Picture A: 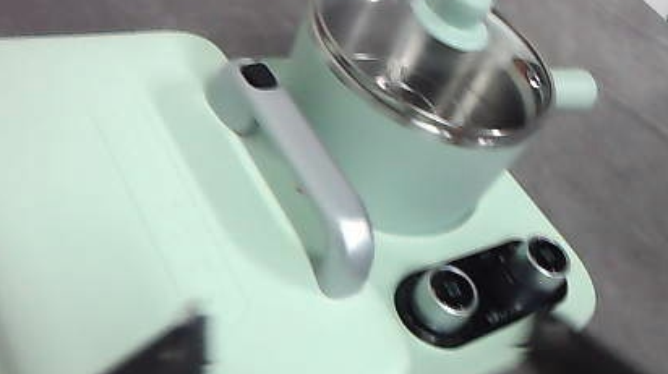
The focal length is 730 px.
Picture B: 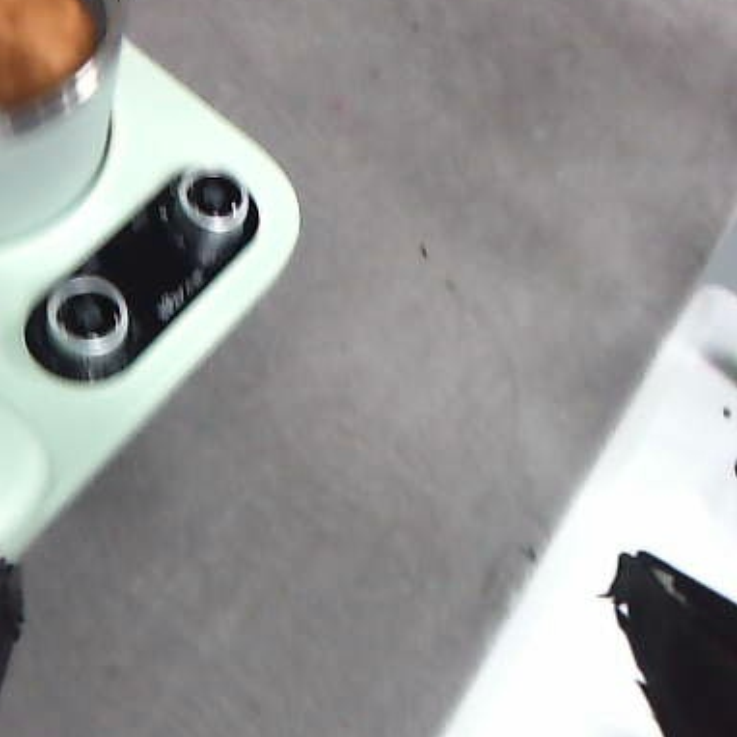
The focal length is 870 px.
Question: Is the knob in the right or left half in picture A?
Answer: Right.

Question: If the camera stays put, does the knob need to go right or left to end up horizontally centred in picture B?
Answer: Right.

